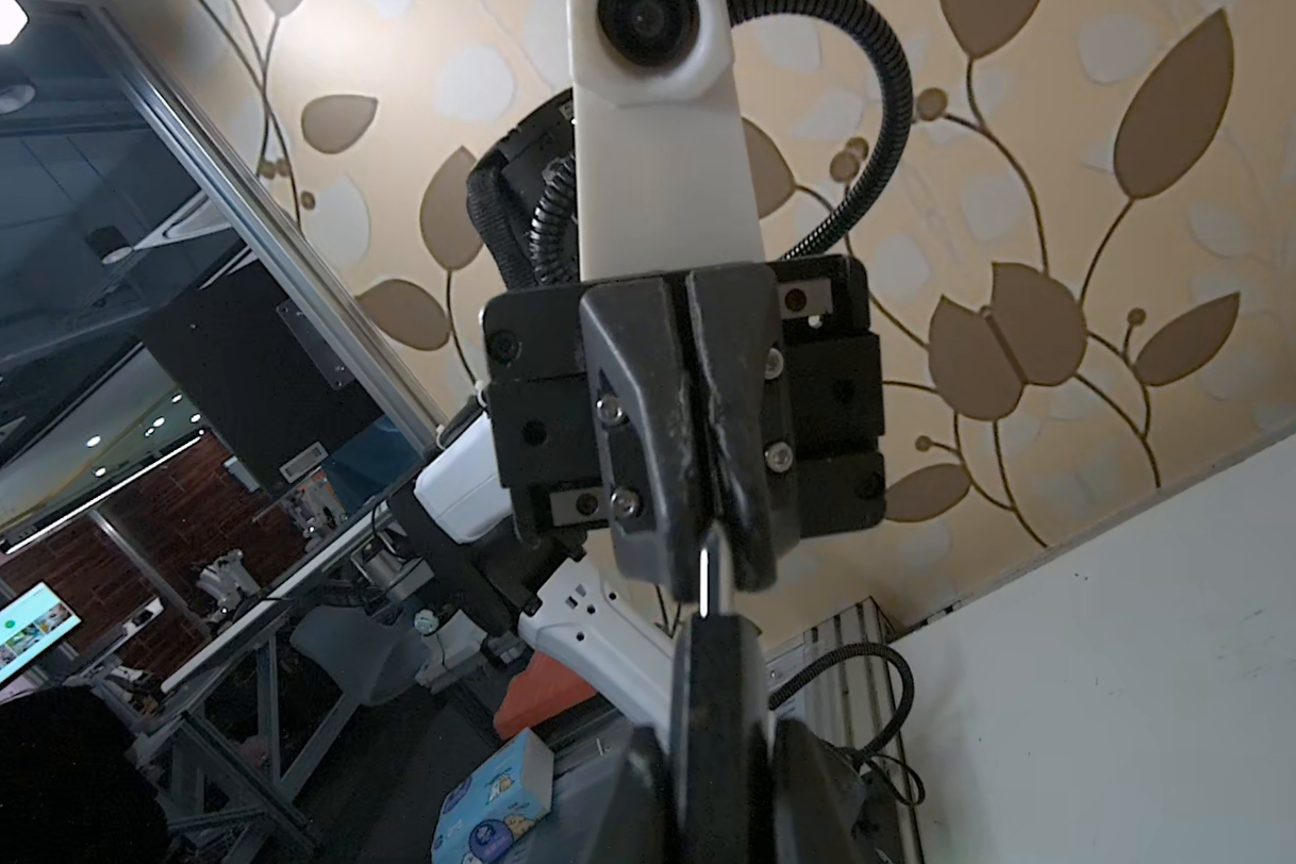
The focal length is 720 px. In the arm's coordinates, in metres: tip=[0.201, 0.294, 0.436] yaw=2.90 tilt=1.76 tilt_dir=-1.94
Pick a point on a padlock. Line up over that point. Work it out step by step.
Padlock: pixel (710, 731)
Where the gripper would land: (714, 763)
Offset right in the picture: about 0.006 m
Offset up in the picture: about -0.008 m, after correcting for the viewing angle (in raw pixels, the point is above the landing spot)
Picture right, in the arm's axes = (cos(yaw), sin(yaw)) = (cos(2.90), sin(2.90)) = (-0.971, 0.239)
Picture up, in the arm's axes = (-sin(yaw), cos(yaw)) = (-0.239, -0.971)
Move = offset right * picture right + offset up * picture up = 0.006 * (-0.971, 0.239) + (-0.008) * (-0.239, -0.971) = (-0.004, 0.009) m
Target = tip + move = (0.201, 0.294) + (-0.004, 0.009) = (0.197, 0.303) m
Length of the move = sqrt((-0.004)^2 + 0.009^2) = 0.010 m
Lined up before the move (within 0.02 m)? 0.010 < 0.02, so yes
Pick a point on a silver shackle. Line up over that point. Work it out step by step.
Silver shackle: pixel (710, 561)
Where the gripper would land: (714, 763)
Offset right in the picture: about 0.008 m
Offset up in the picture: about 0.021 m
Picture right, in the arm's axes = (cos(yaw), sin(yaw)) = (cos(2.90), sin(2.90)) = (-0.971, 0.239)
Picture up, in the arm's axes = (-sin(yaw), cos(yaw)) = (-0.239, -0.971)
Move = offset right * picture right + offset up * picture up = 0.008 * (-0.971, 0.239) + 0.021 * (-0.239, -0.971) = (-0.013, -0.018) m
Target = tip + move = (0.201, 0.294) + (-0.013, -0.018) = (0.188, 0.276) m
Length of the move = sqrt((-0.013)^2 + (-0.018)^2) = 0.022 m
Lined up before the move (within 0.02 m)? 0.022 >= 0.02, so no
